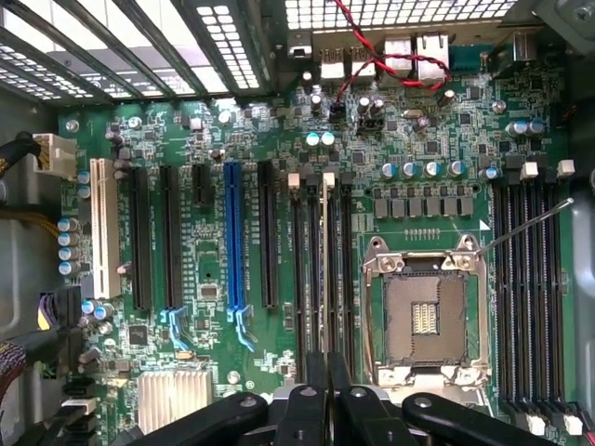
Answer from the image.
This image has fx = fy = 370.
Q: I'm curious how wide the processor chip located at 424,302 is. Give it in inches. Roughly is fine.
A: Approximately 2 inches.
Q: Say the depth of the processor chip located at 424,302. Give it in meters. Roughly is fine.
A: Approximately 0.23 meters.
